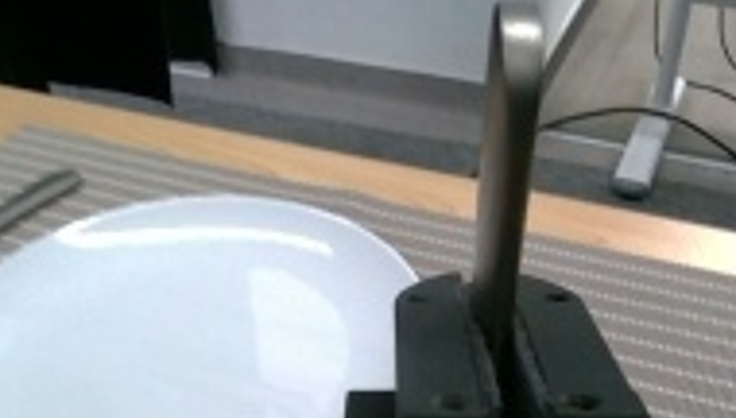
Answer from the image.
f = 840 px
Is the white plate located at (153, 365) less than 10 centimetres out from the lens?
No
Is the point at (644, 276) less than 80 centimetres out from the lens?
Yes
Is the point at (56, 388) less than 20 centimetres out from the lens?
No
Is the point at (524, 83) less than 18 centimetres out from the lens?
Yes
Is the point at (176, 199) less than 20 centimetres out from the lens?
No
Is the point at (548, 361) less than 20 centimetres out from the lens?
Yes
